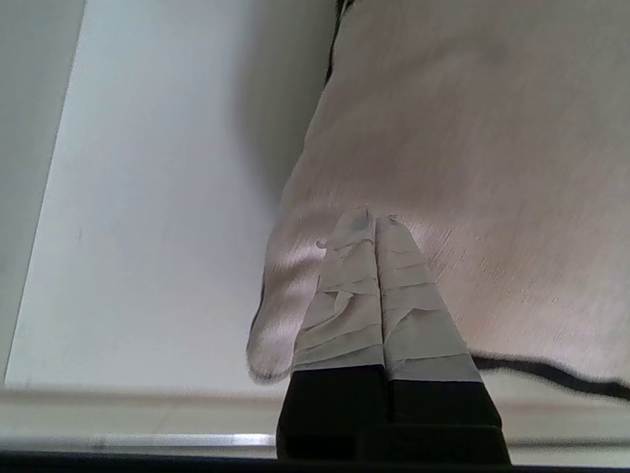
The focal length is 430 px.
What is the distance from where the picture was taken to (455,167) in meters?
0.197

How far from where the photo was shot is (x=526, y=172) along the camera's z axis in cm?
19.6

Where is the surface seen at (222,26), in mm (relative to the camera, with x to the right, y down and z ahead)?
(-61, -140, 290)

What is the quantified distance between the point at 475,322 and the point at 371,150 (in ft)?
0.314

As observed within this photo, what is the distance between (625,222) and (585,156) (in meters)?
0.037

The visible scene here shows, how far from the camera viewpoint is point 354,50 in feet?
0.740

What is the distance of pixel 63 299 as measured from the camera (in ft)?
0.796

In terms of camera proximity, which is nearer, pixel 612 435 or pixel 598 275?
pixel 598 275

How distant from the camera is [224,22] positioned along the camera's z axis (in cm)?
29.1

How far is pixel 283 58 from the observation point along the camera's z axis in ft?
0.964

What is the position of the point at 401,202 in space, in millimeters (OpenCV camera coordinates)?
(40, -16, 199)

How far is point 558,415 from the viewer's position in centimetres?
31.3

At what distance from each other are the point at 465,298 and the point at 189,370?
16.6 cm

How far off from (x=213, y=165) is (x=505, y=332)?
19.5 cm

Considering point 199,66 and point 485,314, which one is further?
point 199,66

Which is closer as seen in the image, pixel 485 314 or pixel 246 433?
pixel 485 314

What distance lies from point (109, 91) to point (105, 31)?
0.033 m

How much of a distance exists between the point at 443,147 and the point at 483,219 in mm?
39

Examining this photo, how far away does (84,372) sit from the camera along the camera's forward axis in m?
0.244

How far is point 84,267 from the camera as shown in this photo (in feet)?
0.815

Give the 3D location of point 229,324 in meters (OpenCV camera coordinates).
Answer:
(-0.052, 0.054, 0.265)
